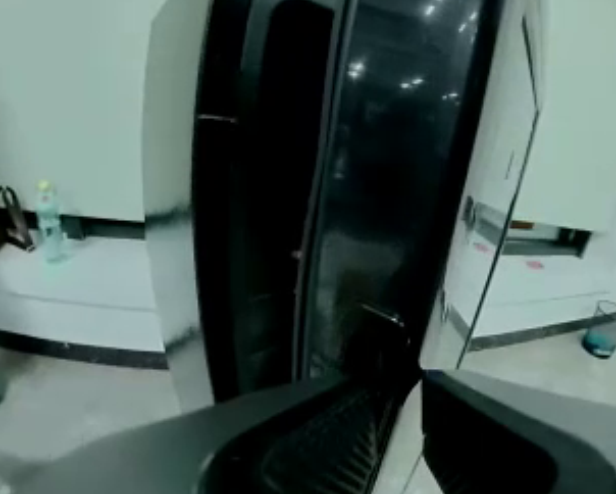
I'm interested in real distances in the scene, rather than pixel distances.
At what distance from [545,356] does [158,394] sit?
5.492ft

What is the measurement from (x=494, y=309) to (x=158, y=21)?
4.507ft

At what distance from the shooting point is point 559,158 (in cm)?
103.4

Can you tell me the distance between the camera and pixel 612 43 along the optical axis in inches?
30.95

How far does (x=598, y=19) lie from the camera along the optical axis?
2.455ft

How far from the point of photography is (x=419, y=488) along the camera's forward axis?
0.749m

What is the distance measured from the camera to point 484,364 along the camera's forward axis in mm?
1179

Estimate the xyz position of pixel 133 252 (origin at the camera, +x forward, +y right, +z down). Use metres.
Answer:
(1.133, -0.641, 0.025)

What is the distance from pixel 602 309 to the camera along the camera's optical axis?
1143 millimetres

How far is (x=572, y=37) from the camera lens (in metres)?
0.804

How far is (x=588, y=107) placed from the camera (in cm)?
92.8

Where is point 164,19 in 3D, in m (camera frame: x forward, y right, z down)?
(0.271, -0.161, -0.222)

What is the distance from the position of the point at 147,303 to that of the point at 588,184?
194.0cm

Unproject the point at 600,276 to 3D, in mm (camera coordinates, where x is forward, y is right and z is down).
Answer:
(1243, 1636, 213)

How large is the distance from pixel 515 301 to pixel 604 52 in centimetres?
128.1

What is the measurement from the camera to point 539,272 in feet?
4.064
